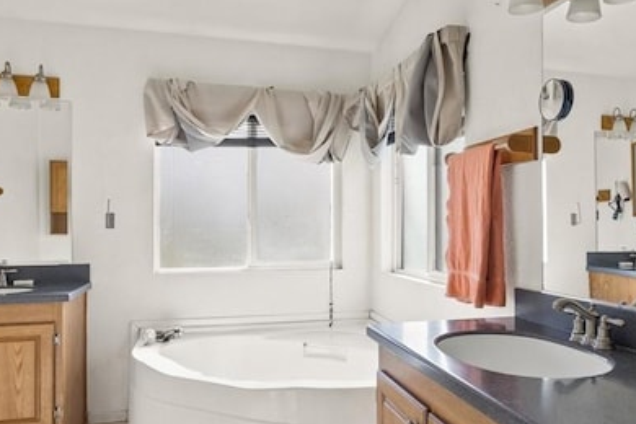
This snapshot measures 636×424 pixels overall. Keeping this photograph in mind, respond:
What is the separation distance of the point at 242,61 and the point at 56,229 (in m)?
1.60

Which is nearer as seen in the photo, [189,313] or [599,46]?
[599,46]

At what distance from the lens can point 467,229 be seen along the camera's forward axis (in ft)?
7.23

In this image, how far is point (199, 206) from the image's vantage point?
3827 millimetres

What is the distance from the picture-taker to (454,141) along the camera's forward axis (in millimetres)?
2592

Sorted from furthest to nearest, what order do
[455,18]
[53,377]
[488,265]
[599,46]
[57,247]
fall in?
[57,247] > [53,377] > [455,18] > [488,265] > [599,46]

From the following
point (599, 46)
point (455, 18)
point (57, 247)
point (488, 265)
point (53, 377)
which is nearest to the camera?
point (599, 46)

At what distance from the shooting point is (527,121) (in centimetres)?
194

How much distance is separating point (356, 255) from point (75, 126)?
200 cm

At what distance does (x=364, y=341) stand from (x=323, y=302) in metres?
0.52

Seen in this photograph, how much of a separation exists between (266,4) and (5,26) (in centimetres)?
159

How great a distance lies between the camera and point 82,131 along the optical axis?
3.58 m

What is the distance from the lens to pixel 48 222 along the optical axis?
3.54 metres

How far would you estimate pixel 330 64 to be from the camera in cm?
389

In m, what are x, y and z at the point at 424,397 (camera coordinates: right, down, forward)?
(0.31, 0.53, 1.52)

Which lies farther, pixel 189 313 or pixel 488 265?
pixel 189 313

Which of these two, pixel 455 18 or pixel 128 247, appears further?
pixel 128 247

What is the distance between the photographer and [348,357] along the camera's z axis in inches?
133

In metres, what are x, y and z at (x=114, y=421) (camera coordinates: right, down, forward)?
(-1.27, 1.33, 3.56)

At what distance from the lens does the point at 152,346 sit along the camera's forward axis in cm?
327

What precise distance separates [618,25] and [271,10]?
7.44 feet

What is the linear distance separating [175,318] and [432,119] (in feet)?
7.15

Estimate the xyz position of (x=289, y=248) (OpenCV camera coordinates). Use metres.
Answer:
(-0.19, 0.26, 3.94)
